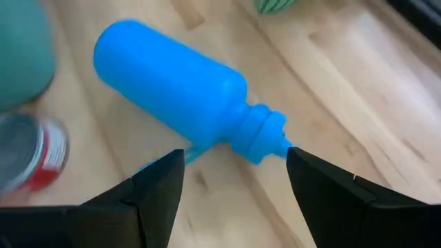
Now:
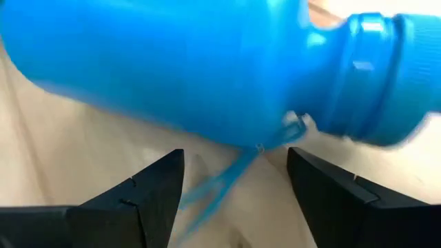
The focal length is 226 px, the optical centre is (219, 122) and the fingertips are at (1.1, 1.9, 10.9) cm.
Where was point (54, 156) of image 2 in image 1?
[107, 119]
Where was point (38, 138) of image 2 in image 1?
[98, 106]
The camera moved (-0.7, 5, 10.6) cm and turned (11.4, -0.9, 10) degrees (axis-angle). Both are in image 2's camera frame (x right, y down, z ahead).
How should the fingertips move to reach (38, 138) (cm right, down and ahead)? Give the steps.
Same point in image 1: (98, 106)
Lens distortion: small
Without the rotation = (98, 106) rotated by (-11.4, 0.9, -10) degrees = (104, 172)
Shift in x = 104 - 38 = 66 px
Pixels from centre = 104 - 219 = -115 px
Depth = (focal length * move right - pixels from centre * move ahead) / shift = (226 * (-0.7) - (-115) * 10.6) / 66 = (-158.2 - (-1219)) / 66 = 1060.8 / 66 = 16.1 cm
Right of the camera ≈ -13.1 cm
Down from the camera ≈ 1.2 cm
Offset = (right, down, depth) - fingertips = (-13.1, 1.2, 16.1) - (1.1, 1.9, 10.9) = (-14.2, -0.7, 5.2) cm
Is that point where the fingertips would close? no
